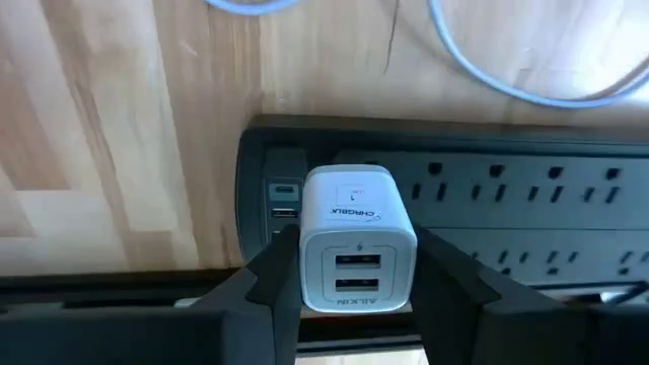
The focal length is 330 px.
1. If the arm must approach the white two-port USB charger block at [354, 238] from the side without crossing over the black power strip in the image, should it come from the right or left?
left
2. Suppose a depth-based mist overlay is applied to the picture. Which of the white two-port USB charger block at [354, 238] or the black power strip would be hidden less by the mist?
the white two-port USB charger block
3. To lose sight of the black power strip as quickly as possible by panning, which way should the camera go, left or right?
left
